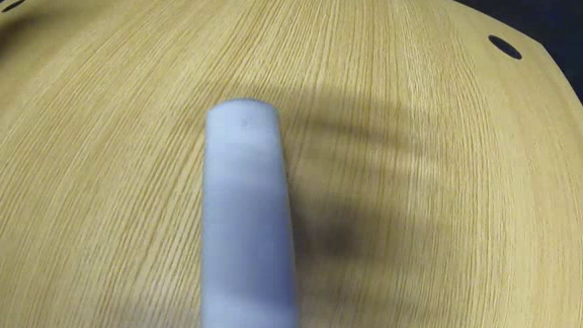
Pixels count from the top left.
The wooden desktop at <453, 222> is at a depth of twenty centimetres.
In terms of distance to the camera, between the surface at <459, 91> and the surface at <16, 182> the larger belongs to the surface at <459, 91>.
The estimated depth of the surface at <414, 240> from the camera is nineteen centimetres.
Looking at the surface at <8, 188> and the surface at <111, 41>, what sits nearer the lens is the surface at <8, 188>.
